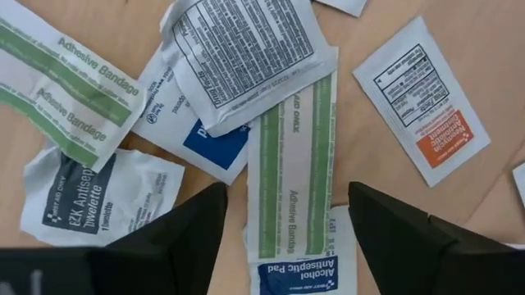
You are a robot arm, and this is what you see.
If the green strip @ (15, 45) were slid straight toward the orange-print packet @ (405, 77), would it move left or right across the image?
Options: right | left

right

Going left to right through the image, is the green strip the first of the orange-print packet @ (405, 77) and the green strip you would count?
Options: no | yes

yes

